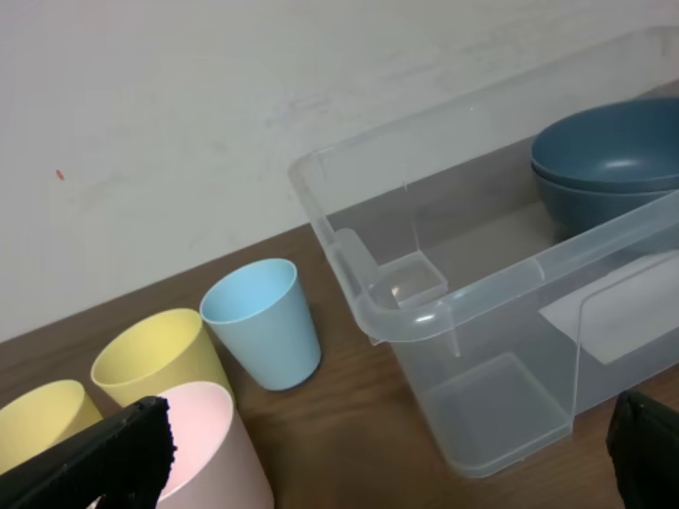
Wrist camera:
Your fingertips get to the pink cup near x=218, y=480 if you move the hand 7.7 cm left, 12.0 cm down and 7.8 cm forward.
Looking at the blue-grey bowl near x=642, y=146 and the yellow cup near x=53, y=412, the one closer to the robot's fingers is the yellow cup.
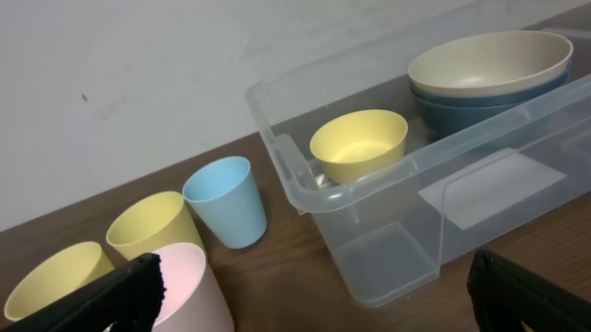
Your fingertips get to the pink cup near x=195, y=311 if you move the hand 7.7 cm left, 12.1 cm down and 7.8 cm forward.
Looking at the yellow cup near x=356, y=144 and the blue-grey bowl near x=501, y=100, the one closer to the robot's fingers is the blue-grey bowl.
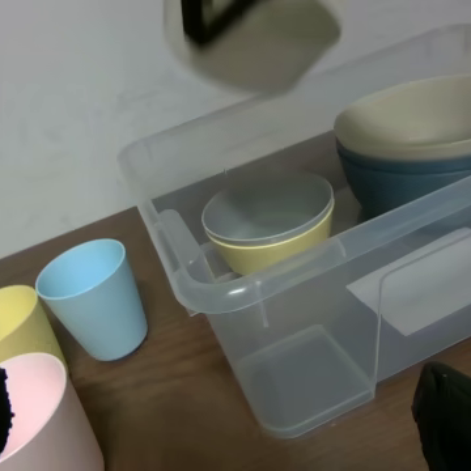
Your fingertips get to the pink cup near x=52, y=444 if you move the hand 7.8 cm left, 12.2 cm down and 7.9 cm forward.
